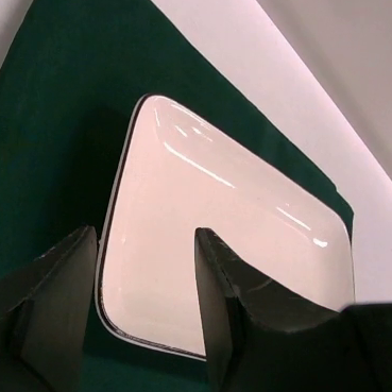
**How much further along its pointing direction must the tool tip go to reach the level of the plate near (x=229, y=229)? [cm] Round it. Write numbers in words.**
eleven centimetres

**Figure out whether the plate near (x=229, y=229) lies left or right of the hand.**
right

